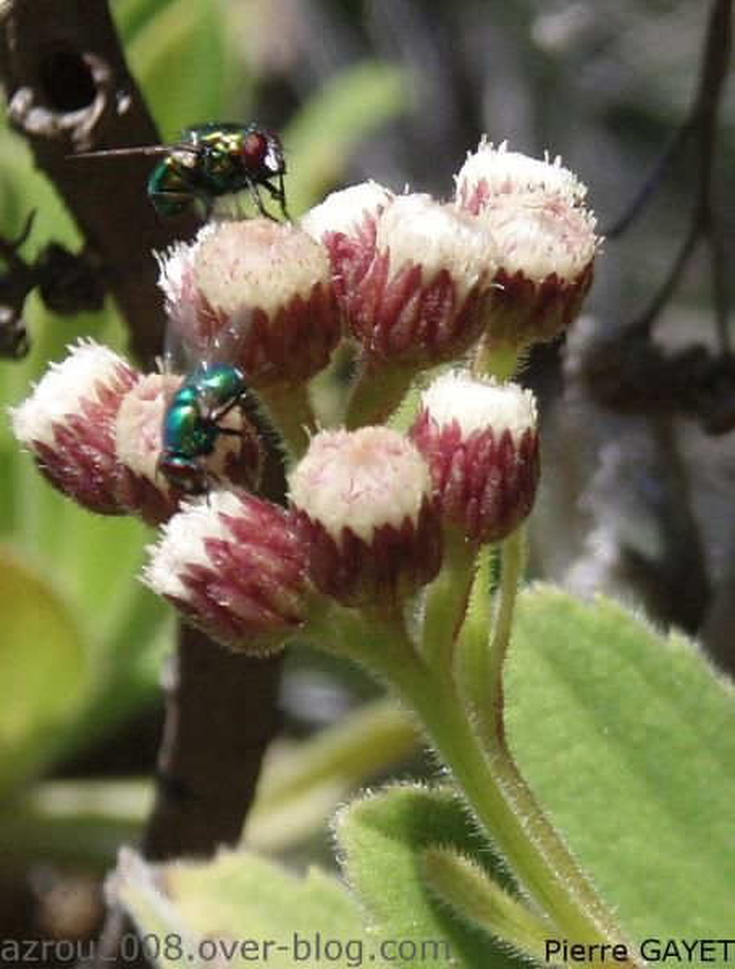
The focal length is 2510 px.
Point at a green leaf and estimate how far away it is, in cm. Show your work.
Pixel: (241, 913)
Endpoints: (109, 887), (373, 948)
Size in the image = √((373 - 109)² + (948 - 887)²) = 271 px
True size ≈ 1.4 cm
Distance = focal length × true size / size in the image = 2510 × 1.4 / 271 = 13.0 cm
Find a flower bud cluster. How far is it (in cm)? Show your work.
Pixel: (294, 336)
Endpoints: (149, 520), (585, 210)
Size in the image = √((585 - 149)² + (520 - 210)²) = 535 px
True size ≈ 2.3 cm
Distance = focal length × true size / size in the image = 2510 × 2.3 / 535 = 10.8 cm
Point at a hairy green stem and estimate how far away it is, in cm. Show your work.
Pixel: (477, 774)
Endpoints: (344, 609), (606, 939)
Size in the image = √((606 - 344)² + (939 - 609)²) = 421 px
True size ≈ 1.8 cm
Distance = focal length × true size / size in the image = 2510 × 1.8 / 421 = 10.7 cm
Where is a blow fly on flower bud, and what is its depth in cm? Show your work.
Pixel: (212, 167)
Endpoints: (75, 157), (285, 163)
Size in the image = √((285 - 75)² + (163 - 157)²) = 210 px
True size ≈ 1.0 cm
Distance = focal length × true size / size in the image = 2510 × 1.0 / 210 = 12.0 cm
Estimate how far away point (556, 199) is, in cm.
11.3
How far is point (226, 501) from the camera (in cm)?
10.5
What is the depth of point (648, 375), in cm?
16.2
